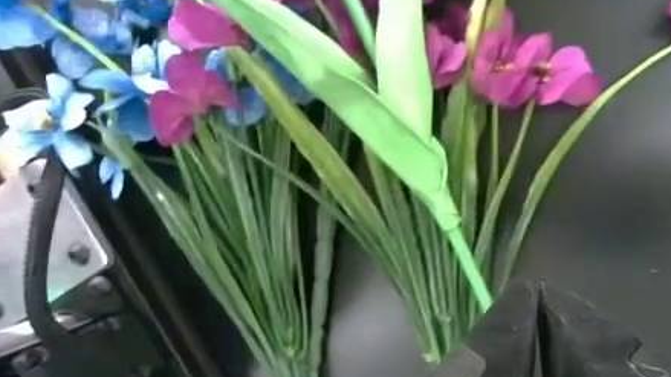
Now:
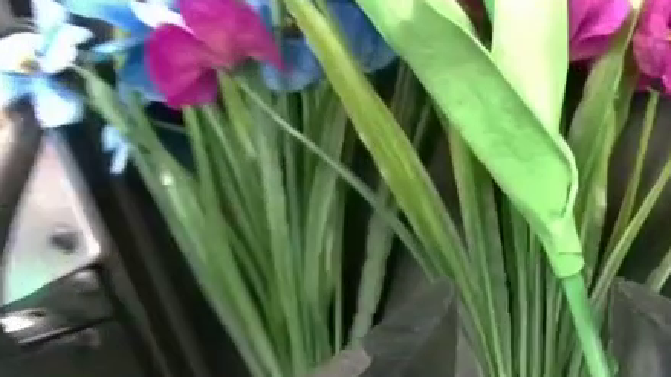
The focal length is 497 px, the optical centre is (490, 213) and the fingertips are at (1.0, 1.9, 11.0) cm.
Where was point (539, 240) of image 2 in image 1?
[428, 208]
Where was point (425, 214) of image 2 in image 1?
[354, 201]
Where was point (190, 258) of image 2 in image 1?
[187, 254]
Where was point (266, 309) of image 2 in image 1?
[246, 286]
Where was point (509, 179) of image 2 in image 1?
[400, 170]
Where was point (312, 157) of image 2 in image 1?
[268, 170]
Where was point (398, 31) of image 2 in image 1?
[315, 85]
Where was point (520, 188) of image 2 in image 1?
[408, 175]
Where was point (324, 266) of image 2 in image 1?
[287, 249]
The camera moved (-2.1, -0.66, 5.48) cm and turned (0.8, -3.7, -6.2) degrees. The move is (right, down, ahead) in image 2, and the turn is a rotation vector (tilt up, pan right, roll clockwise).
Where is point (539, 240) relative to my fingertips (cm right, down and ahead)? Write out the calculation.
In image 1: (428, 208)
Lens distortion: small
With the camera's turn undone = (428, 208) rotated by (-0.8, 3.7, 6.2) degrees = (461, 210)
Shift in x = 461 - 539 = -78 px
Pixels from centre = 461 - 490 = -29 px
Depth = (focal length * move right - pixels from centre * move ahead) / shift = (497 * (-2.1) - (-29) * 5.48) / (-78) = (-1043.7 - (-158.92)) / (-78) = -884.78 / (-78) = 11.3 cm
Right of the camera = (x - centre x) * depth / focal length = (539 - 490) * 11.3 / 497 = 1.1 cm
Down from the camera = (y - centre y) * depth / focal length = (240 - 213) * 11.3 / 497 = 0.6 cm
Offset = (right, down, depth) - fingertips = (1.1, 0.6, 11.3) - (1.0, 1.9, 11.0) = (0.1, -1.3, 0.3) cm
Is that point where the fingertips would close? maybe
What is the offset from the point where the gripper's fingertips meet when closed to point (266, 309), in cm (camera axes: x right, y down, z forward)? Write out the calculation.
In image 1: (246, 286)
Lens distortion: small
With the camera's turn undone = (246, 286) rotated by (-0.8, 3.7, 6.2) degrees = (278, 266)
Shift in y = 266 - 309 = -43 px
Pixels from centre = 266 - 213 = 53 px
Depth = (focal length * move down - pixels from centre * move ahead) / shift = (497 * (-0.66) - 53 * 5.48) / (-43) = (-328.02 - 290.44) / (-43) = -618.46 / (-43) = 14.4 cm
Right of the camera = (x - centre x) * depth / focal length = (266 - 490) * 14.4 / 497 = -6.5 cm
Down from the camera = (y - centre y) * depth / focal length = (309 - 213) * 14.4 / 497 = 2.8 cm
Offset = (right, down, depth) - fingertips = (-6.5, 2.8, 14.4) - (1.0, 1.9, 11.0) = (-7.5, 0.9, 3.4) cm
Is that point where the fingertips would close? no
